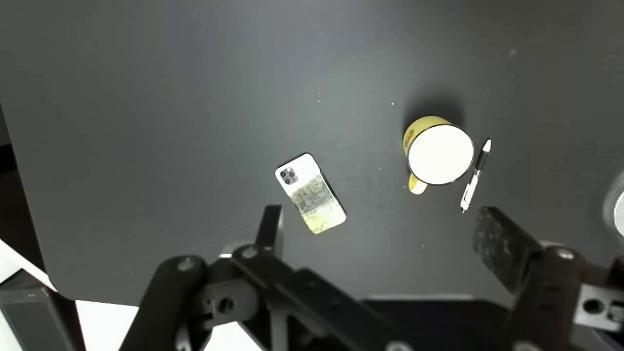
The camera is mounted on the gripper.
**Question:** Work out how far the cup at (438, 153) is from the table at (185, 97). Roughly is fine. Spell it out.
**Answer:** Forty-three centimetres.

**Question:** How far does the cup at (438, 153) lie from the point of view of this shot? Roughly is fine. Spell it out.
**Answer:** Fifty-three centimetres.

**Question:** Order the point at (268, 282) and the pen at (476, 175) by distance to the camera: which is closest?
**Answer:** The point at (268, 282).

**Question:** From where the camera sits, does the point at (259, 222) lie nearer than the point at (504, 68)?
**Answer:** No.

**Question:** how far apart the point at (169, 189) and the point at (464, 293)
Roughly is fine. Spell it out.
**Answer:** Sixty-two centimetres.

**Question:** For this image, determine the depth of the table at (185, 97). Roughly is fine. Spell it out.
**Answer:** Sixty-one centimetres.

